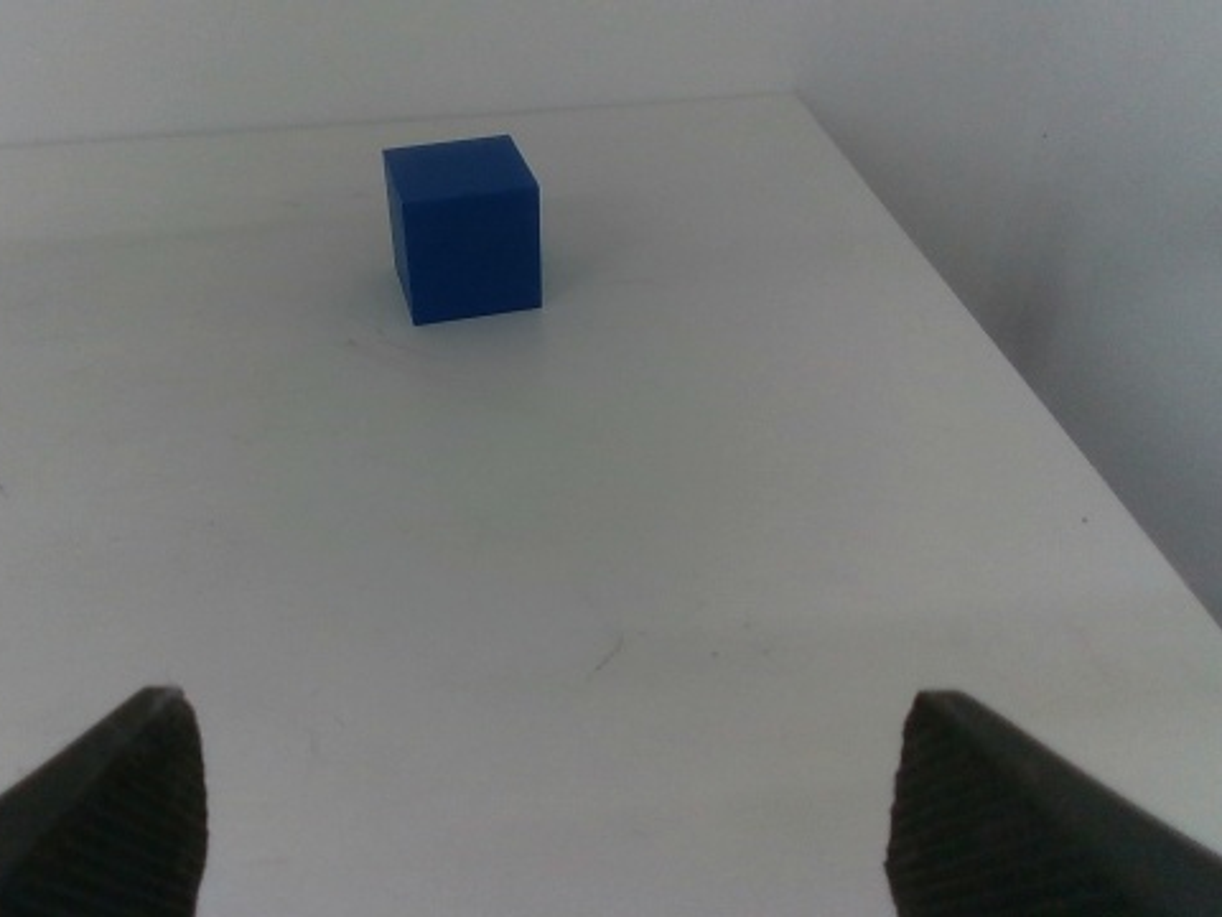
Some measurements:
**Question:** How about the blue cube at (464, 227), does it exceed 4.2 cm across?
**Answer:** Yes

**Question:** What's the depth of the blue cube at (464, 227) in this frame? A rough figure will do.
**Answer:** The depth is 43 cm.

